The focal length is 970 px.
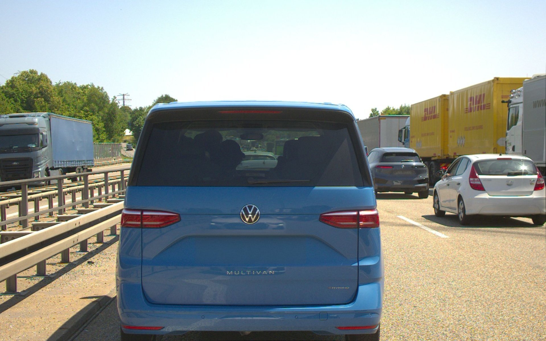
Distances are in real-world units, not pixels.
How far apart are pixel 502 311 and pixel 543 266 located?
3.97 metres

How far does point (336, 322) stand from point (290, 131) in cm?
127

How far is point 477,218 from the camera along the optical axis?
776 inches

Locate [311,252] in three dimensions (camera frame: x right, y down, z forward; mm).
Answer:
(266, 557, 6403)

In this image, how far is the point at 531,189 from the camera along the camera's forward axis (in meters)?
19.4

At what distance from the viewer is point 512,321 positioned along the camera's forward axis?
8.81 m

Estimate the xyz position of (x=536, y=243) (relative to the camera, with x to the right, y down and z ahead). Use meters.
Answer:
(4.39, 1.26, 16.12)

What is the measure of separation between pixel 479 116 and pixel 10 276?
30.1 meters

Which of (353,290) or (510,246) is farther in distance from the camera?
(510,246)

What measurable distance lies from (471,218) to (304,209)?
46.5 feet

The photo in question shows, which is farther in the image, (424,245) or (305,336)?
(424,245)

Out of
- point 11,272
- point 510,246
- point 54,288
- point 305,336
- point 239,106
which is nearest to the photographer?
point 305,336

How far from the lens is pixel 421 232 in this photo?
18.2 metres

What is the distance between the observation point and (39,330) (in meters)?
7.87

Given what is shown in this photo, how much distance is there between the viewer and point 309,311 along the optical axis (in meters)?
6.37

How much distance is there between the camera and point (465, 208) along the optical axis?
20.7m

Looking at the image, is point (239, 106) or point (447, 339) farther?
point (447, 339)

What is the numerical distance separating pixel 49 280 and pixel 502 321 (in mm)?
4920

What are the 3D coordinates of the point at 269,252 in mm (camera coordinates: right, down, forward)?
(-9, 553, 6350)

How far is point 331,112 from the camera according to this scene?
21.3 ft

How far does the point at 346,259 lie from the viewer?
6.37 metres

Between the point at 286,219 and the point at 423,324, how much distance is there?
112 inches

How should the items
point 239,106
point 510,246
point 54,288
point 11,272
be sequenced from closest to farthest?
point 239,106
point 11,272
point 54,288
point 510,246
